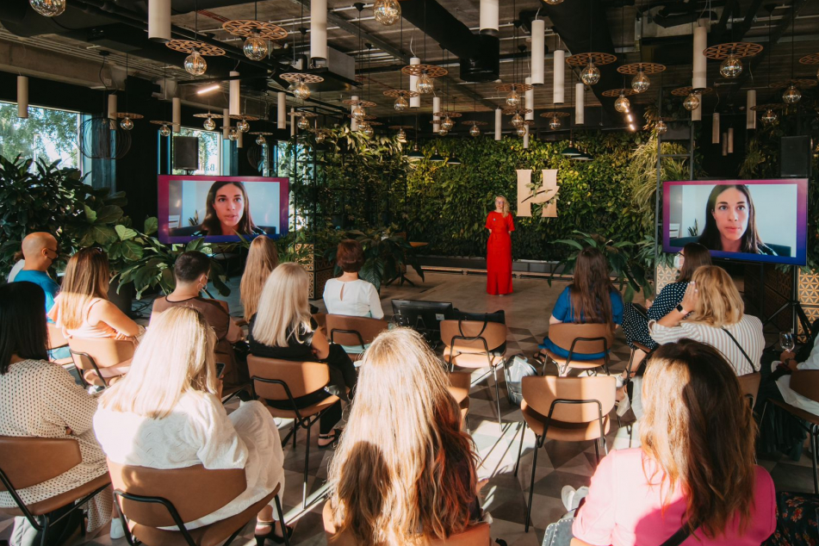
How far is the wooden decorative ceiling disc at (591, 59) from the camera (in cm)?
399.2
